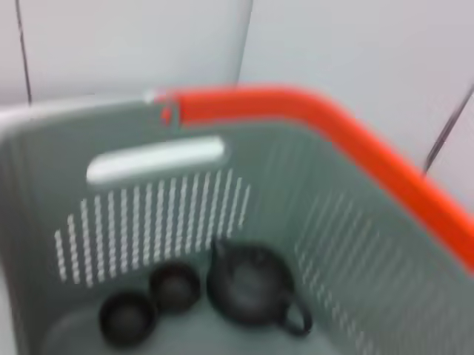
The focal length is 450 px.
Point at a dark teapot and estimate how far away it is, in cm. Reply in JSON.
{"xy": [250, 285], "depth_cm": 39.9}
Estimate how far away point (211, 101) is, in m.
0.333
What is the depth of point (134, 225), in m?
0.373
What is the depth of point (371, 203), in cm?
34.6
